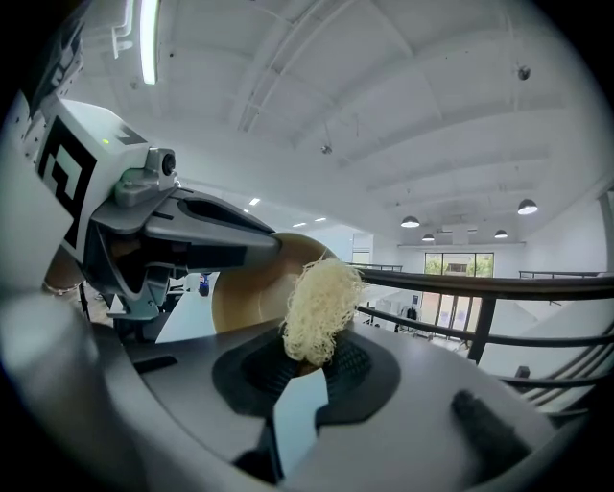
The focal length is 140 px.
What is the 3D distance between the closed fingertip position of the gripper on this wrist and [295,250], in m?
0.061

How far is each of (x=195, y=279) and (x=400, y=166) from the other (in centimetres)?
496.6

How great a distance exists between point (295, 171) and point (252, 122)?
141.5 cm

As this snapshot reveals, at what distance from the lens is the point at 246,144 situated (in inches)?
98.10

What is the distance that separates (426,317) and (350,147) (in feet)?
28.462

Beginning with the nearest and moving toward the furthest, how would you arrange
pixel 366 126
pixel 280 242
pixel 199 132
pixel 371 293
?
pixel 280 242 < pixel 199 132 < pixel 366 126 < pixel 371 293

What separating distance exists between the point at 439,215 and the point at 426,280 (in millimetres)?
6456

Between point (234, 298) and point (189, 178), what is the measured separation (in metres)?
3.075

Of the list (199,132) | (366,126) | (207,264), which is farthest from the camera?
(366,126)

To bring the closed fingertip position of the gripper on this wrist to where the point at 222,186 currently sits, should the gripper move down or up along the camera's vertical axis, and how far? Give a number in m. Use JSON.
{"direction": "up", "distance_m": 1.199}

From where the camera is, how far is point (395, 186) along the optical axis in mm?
4115

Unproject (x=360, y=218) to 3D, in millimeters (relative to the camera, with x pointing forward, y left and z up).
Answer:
(4771, -1730, 991)

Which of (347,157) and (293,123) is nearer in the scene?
(293,123)

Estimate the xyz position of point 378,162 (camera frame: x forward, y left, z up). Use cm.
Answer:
(341.1, -186.9, 230.2)

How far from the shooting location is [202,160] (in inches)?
82.40

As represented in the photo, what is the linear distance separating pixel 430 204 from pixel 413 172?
71.06 inches

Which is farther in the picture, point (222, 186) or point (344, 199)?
point (344, 199)

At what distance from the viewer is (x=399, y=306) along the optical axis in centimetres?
695.5

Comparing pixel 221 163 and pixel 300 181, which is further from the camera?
pixel 300 181

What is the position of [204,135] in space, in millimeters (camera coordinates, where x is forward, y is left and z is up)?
(2004, 1999, 2129)

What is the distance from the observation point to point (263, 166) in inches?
109.68

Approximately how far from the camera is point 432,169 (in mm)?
3010

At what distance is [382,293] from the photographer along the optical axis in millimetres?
5764

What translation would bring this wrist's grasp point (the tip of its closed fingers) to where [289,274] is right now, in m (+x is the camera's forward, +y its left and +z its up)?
(0.040, 0.014, 0.026)

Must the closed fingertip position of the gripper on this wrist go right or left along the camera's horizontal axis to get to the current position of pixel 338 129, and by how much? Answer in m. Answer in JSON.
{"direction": "right", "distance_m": 0.617}

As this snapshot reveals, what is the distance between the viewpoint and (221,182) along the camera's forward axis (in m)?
2.359

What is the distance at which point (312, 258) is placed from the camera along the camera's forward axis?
0.461 ft
